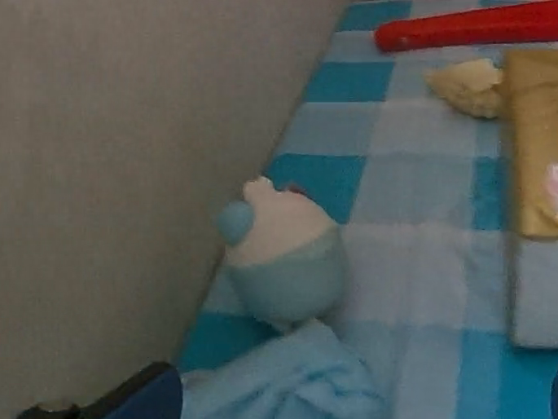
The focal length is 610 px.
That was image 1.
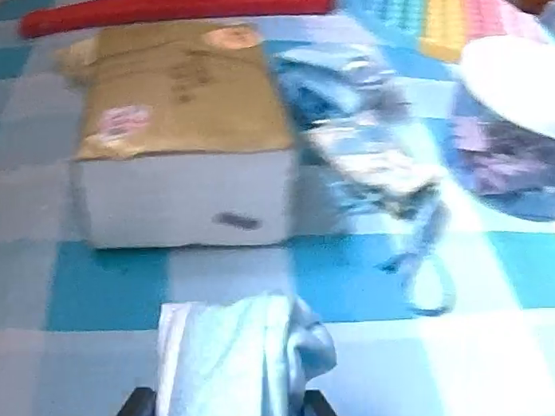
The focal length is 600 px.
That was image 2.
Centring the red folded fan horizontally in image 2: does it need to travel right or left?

right

